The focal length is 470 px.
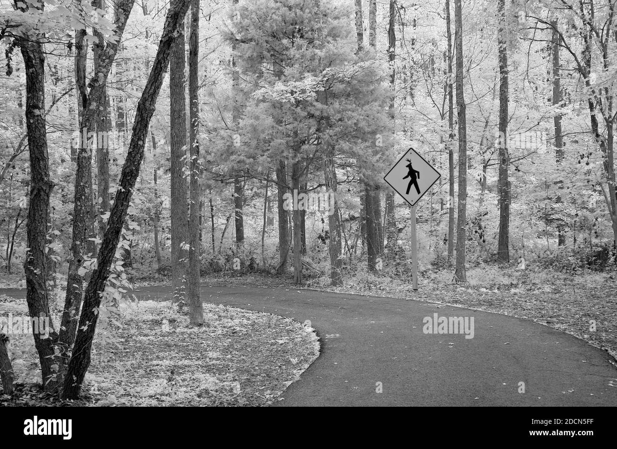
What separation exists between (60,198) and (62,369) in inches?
695

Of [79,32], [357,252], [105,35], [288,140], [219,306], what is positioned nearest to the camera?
[105,35]

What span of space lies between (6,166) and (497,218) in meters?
22.1

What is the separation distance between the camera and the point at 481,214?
22891 mm

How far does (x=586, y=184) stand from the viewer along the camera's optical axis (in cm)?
1756

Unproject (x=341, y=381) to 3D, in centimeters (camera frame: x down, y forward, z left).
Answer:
(209, 629, -44)

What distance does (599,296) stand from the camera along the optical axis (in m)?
12.7

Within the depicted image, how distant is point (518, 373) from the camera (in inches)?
251

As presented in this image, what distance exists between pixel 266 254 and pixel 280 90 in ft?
32.1

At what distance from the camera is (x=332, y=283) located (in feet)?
56.5

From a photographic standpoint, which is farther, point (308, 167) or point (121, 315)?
point (308, 167)

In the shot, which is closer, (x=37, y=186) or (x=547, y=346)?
(x=37, y=186)

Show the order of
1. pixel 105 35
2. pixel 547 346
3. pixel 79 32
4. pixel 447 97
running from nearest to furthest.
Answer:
1. pixel 105 35
2. pixel 79 32
3. pixel 547 346
4. pixel 447 97

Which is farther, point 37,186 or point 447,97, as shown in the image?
point 447,97

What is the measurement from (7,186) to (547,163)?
2393 cm

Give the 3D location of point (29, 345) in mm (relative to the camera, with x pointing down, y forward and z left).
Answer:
(2155, 8406, 4965)

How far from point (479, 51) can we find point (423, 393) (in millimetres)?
23334

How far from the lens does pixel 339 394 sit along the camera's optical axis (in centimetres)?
577

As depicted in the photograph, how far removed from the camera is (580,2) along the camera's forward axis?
13.9m

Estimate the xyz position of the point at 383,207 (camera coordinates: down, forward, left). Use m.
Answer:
(-0.95, 26.98, -4.30)

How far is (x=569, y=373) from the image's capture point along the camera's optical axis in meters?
6.28

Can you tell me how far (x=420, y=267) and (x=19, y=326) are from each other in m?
14.4

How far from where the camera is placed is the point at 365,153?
16.7 m
